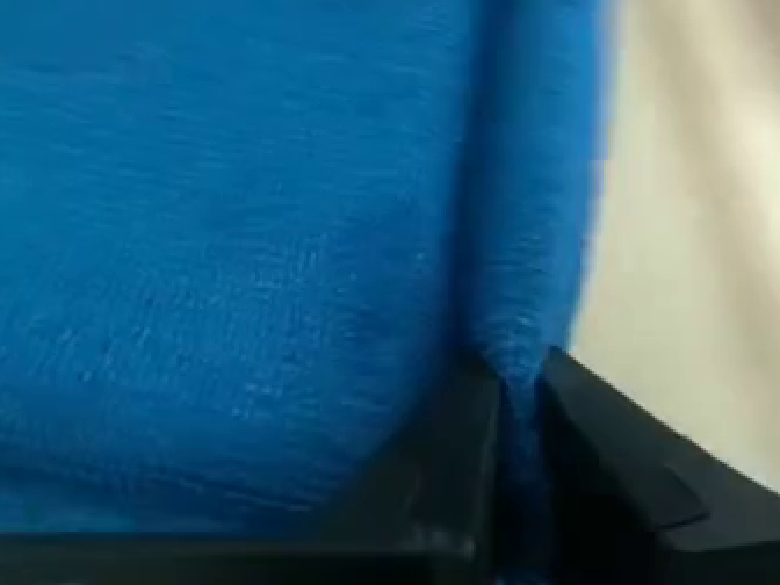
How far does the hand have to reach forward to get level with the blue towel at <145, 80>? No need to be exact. 3 cm or so.
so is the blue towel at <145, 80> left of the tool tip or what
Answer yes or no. Yes.
